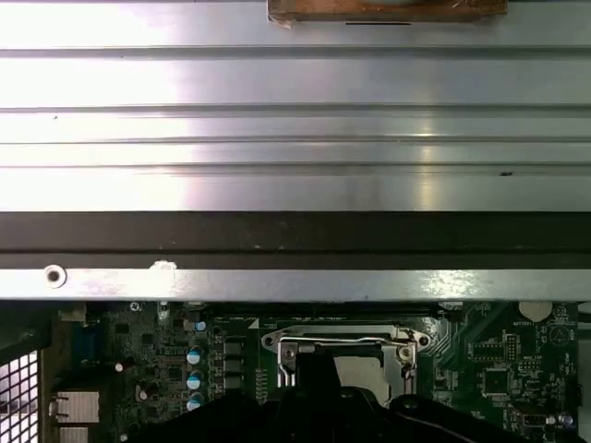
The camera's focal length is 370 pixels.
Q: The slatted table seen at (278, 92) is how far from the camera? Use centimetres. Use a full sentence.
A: By my estimate, the slatted table seen at (278, 92) is 24.5 cm from the camera.
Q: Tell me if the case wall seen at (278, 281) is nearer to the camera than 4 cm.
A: no
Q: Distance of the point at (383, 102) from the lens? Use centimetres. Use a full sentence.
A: The distance from the camera to the point at (383, 102) is 24.5 cm.
